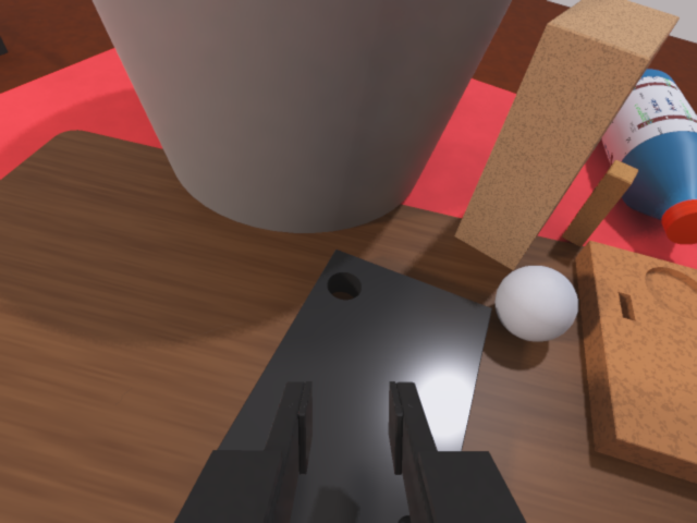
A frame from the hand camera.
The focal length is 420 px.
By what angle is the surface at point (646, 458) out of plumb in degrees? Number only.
0
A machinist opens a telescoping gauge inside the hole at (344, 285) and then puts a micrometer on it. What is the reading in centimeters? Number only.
1.9
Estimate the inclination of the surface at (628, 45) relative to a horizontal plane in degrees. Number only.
1
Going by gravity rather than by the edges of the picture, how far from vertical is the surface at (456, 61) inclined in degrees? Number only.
9
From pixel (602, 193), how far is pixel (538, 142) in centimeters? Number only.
8.4
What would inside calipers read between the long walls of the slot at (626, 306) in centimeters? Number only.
0.7
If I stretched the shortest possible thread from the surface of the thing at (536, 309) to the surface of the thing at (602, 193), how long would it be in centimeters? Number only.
7.2
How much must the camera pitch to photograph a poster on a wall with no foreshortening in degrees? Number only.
49
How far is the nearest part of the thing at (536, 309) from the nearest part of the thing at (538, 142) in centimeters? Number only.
2.1
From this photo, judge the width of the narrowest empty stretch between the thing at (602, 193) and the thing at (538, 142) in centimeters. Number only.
1.4
